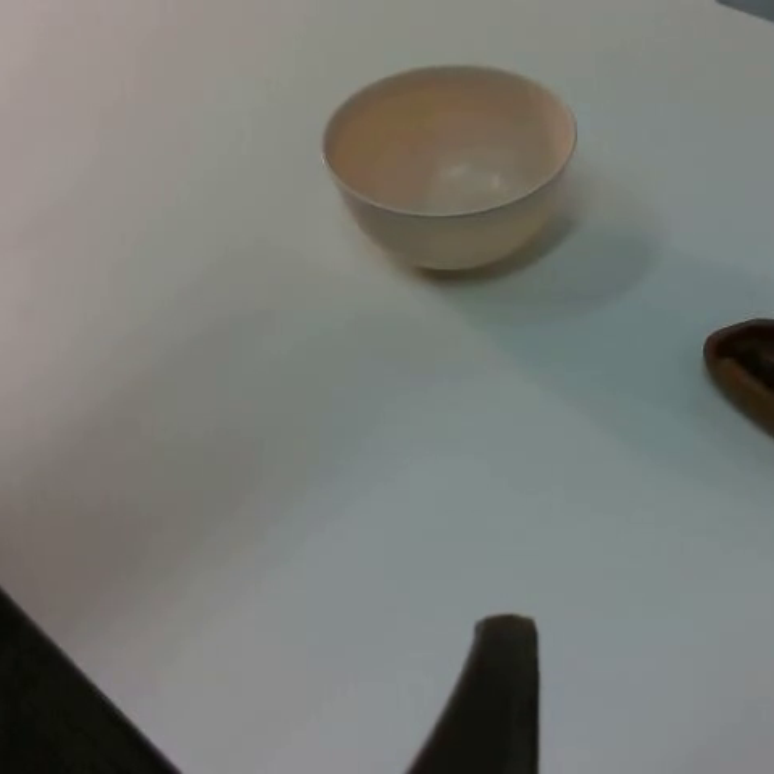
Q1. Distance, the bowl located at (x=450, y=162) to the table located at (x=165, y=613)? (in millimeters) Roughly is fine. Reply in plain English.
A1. The 3D distance between the bowl and the table comes to 337mm.

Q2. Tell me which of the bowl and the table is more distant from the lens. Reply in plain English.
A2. Given the bowl and the table, the farther one from the lens is the bowl.

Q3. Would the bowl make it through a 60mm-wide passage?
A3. No

